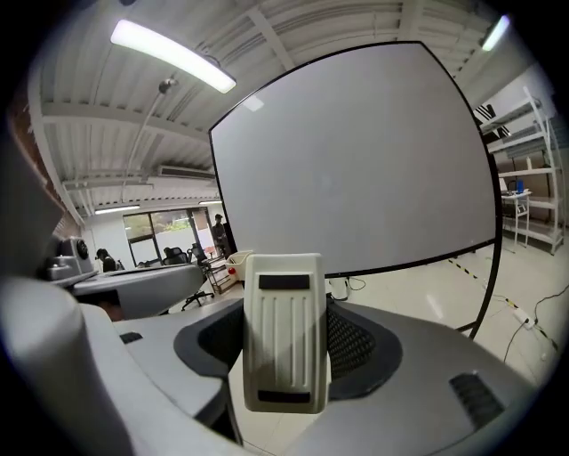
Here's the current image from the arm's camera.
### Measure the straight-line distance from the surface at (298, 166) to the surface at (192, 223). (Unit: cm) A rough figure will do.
489 centimeters.

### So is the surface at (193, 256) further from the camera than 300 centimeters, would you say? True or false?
True.

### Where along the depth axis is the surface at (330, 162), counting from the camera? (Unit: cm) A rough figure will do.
41 centimeters.

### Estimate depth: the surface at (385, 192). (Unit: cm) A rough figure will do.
35 centimeters.

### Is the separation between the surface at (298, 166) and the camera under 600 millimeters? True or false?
True.

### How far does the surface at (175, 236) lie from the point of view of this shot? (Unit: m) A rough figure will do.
3.62 meters.

